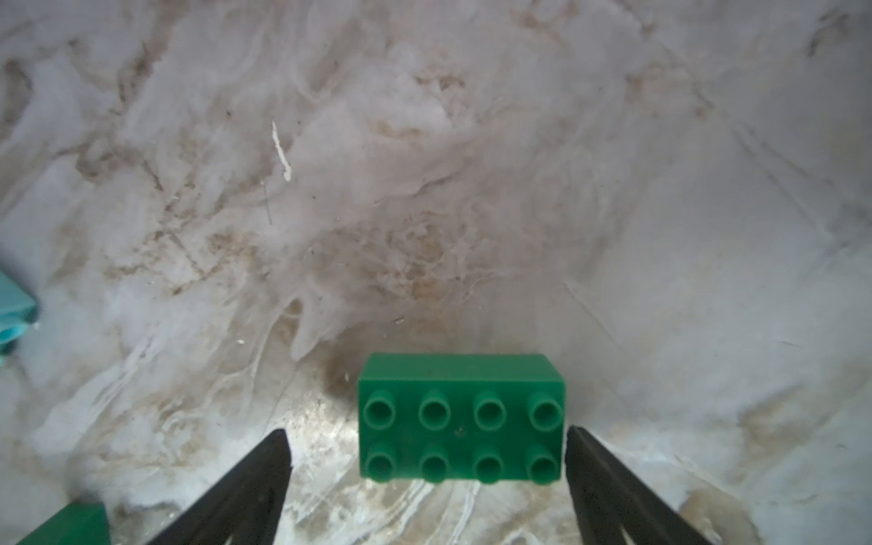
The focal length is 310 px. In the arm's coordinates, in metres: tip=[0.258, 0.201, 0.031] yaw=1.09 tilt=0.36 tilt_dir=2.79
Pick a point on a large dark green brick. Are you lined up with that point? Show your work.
Large dark green brick: pixel (460, 420)
Where the gripper would land: (431, 445)
Offset right in the image ≈ 0.008 m
Offset up in the image ≈ 0.010 m
Image right, in the arm's axes = (cos(yaw), sin(yaw)) = (cos(1.09), sin(1.09)) = (0.462, 0.887)
Image up, in the arm's axes = (-sin(yaw), cos(yaw)) = (-0.887, 0.462)
Move = offset right · image right + offset up · image up = 0.008 · (0.462, 0.887) + 0.010 · (-0.887, 0.462) = (-0.005, 0.012) m
Goal = tip + move = (0.258, 0.201) + (-0.005, 0.012) = (0.253, 0.213) m
Distance to move = √((-0.005)² + 0.012²) = 0.013 m
Lined up (within 0.02 m)? 0.013 < 0.02, so yes
